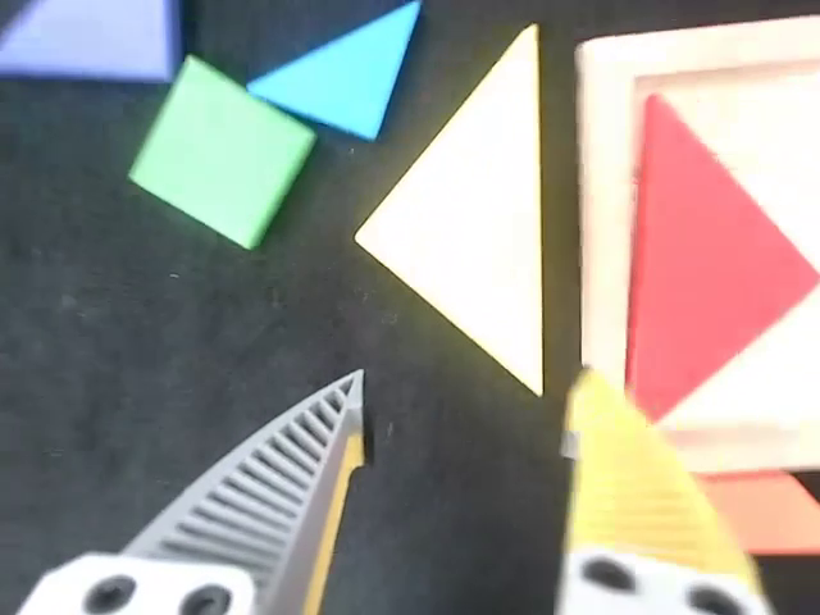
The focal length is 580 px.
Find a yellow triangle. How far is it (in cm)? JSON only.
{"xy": [474, 268], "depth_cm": 15.8}
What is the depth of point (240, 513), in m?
0.085
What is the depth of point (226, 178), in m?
0.147
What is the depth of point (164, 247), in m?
0.161
